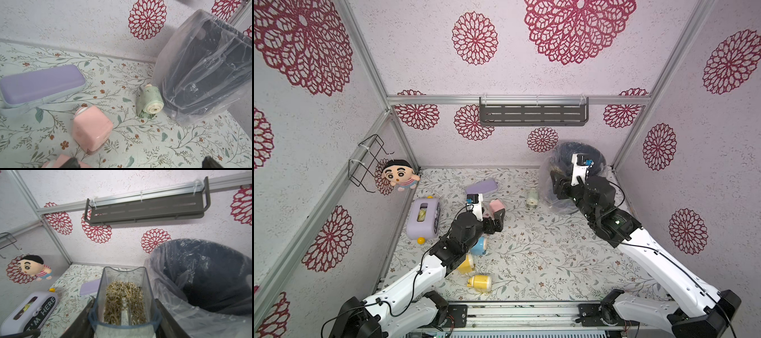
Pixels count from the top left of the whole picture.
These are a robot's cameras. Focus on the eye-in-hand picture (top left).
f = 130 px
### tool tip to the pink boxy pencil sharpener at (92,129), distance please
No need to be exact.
Something like 17 cm.

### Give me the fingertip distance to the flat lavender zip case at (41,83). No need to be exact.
It's 31 cm.

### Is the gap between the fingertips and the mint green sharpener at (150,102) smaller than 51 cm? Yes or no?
yes

